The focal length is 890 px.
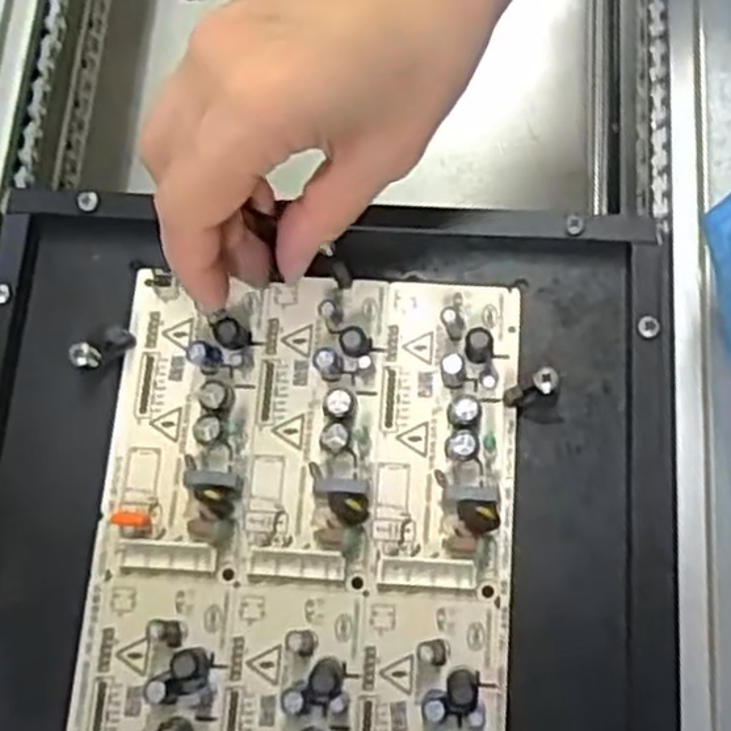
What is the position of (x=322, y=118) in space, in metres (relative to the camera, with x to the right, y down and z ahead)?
(-0.011, -0.067, 0.238)

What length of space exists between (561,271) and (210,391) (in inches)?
5.04

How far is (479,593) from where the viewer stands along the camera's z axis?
11.55 inches

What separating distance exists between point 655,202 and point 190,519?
7.86 inches

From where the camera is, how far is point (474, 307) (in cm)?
31.2

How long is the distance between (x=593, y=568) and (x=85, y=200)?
0.21 metres

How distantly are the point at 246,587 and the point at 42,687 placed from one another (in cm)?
7.0

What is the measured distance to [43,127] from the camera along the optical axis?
13.64 inches

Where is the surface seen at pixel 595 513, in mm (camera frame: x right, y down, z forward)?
(76, 49, 296)

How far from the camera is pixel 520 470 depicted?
30.0cm

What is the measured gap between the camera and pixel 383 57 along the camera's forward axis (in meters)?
0.24

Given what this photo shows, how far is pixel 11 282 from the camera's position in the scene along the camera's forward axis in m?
0.32

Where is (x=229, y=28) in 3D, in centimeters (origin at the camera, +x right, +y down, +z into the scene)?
(-3.6, -9.1, 23.7)

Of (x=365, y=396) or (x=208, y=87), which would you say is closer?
(x=208, y=87)

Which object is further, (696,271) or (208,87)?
(696,271)

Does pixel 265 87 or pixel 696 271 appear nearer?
pixel 265 87

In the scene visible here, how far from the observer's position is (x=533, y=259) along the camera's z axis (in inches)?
12.34

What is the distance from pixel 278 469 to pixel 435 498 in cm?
5.3

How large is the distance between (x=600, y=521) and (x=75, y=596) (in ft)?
0.57

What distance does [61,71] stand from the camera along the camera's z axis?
355 millimetres

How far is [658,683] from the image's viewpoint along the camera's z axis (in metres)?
0.29
